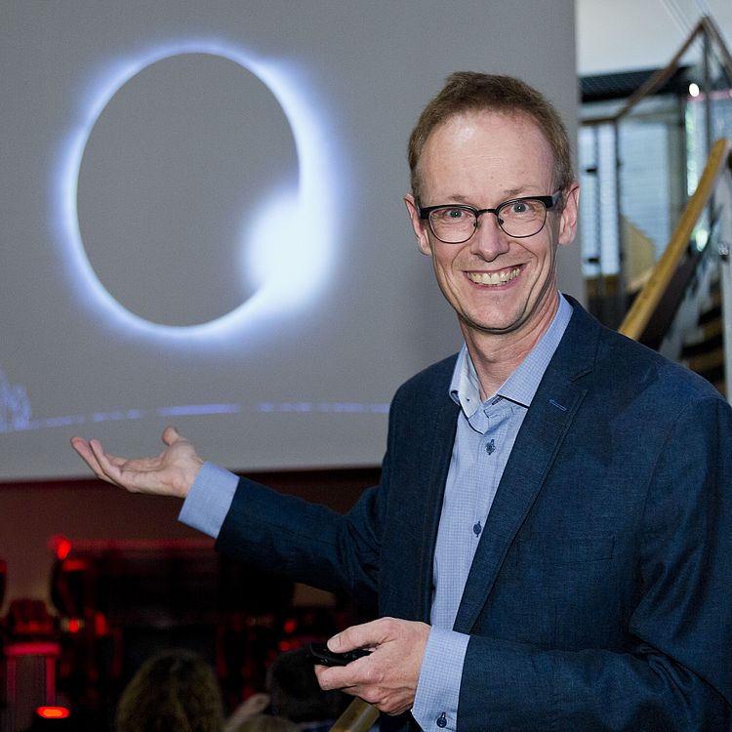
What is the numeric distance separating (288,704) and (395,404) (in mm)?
1677

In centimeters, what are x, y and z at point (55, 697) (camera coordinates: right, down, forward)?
(-196, 209, 664)

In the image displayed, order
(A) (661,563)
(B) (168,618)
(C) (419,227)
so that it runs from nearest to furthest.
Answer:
(A) (661,563), (C) (419,227), (B) (168,618)

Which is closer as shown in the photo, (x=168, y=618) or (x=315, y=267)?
(x=315, y=267)

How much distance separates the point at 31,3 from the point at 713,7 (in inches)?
216

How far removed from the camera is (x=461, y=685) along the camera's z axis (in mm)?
1223

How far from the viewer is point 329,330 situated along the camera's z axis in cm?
401

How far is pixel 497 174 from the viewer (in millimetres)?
1405

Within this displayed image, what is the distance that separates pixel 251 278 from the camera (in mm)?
4059

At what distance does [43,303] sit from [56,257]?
192mm

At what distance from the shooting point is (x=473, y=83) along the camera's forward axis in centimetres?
145

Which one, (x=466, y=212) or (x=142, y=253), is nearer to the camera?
(x=466, y=212)

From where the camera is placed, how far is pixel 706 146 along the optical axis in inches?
202

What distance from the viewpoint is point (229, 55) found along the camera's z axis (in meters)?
4.15

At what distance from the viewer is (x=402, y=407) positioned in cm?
175

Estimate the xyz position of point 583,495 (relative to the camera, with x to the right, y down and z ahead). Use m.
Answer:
(0.27, 0.16, 1.33)

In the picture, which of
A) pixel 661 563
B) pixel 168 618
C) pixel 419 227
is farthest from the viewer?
pixel 168 618

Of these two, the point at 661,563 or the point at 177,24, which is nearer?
the point at 661,563

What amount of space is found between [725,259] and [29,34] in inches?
117

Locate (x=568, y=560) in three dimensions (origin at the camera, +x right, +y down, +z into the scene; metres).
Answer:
(0.25, 0.24, 1.32)

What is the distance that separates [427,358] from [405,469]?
7.37 ft

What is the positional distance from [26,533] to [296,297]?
3296mm

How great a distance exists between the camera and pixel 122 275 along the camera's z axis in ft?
13.7
